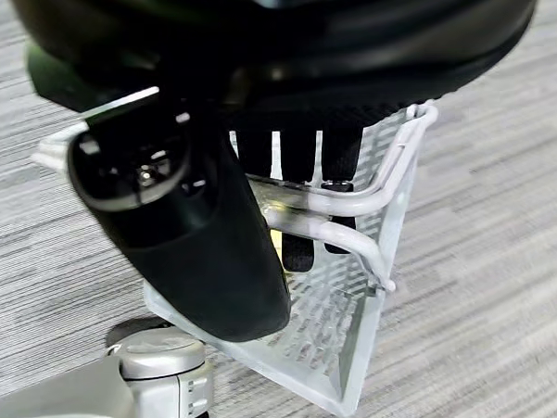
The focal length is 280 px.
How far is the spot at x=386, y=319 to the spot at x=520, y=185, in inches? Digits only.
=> 18.9
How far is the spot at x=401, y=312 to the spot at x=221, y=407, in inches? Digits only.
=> 16.2
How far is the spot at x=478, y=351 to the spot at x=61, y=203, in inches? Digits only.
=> 37.2
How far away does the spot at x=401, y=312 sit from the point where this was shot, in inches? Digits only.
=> 23.4
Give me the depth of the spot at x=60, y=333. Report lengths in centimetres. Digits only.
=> 53.1
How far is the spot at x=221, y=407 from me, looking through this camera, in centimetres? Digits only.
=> 52.0
